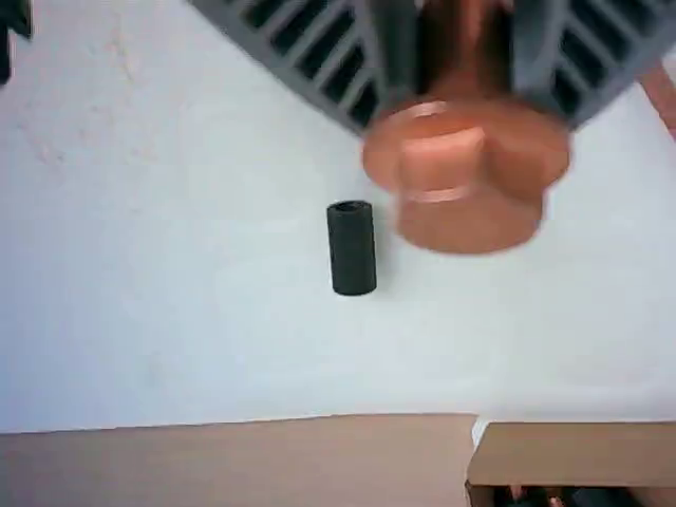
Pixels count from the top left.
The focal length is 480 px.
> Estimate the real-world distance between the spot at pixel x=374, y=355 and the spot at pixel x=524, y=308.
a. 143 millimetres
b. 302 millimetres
a
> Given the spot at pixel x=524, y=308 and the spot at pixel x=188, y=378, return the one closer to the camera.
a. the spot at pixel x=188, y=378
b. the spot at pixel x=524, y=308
a
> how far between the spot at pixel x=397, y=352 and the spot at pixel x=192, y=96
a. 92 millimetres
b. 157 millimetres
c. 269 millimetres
c
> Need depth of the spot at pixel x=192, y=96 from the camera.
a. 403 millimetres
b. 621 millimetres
a
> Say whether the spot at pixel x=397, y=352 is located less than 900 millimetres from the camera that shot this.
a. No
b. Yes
b
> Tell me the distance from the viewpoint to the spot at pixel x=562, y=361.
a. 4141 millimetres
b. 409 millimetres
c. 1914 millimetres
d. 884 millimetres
b
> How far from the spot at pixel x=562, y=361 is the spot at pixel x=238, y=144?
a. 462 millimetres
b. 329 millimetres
b
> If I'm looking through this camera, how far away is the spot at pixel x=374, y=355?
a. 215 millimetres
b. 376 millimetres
b
